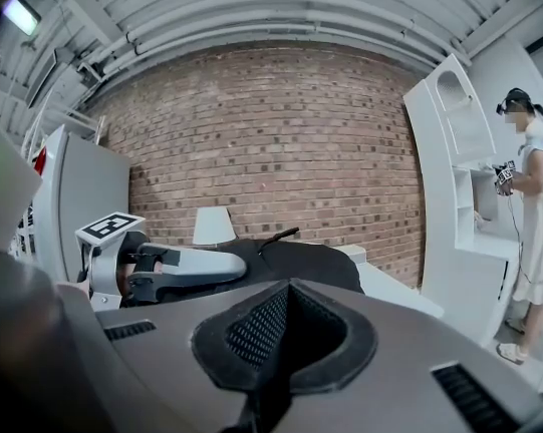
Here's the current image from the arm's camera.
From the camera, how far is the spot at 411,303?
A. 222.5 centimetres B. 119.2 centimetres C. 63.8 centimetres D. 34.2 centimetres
D.

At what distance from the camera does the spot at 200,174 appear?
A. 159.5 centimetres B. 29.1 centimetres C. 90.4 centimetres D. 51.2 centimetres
C.

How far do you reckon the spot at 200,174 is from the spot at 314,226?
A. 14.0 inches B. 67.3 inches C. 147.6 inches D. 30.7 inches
D.

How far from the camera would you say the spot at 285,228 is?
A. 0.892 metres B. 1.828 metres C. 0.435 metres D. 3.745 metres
A.

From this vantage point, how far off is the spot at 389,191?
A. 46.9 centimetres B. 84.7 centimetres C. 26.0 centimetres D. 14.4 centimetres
B.

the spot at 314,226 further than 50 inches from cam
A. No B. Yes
A.

